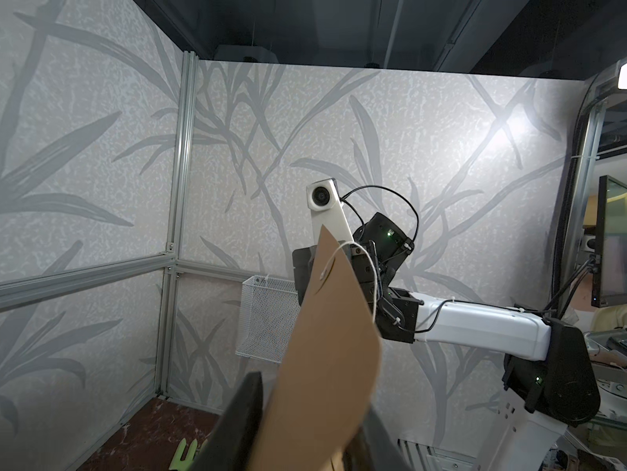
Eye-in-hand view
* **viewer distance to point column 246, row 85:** 30 inches
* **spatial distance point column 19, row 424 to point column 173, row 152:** 25 inches
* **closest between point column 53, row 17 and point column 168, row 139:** point column 53, row 17
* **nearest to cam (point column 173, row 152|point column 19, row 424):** point column 19, row 424
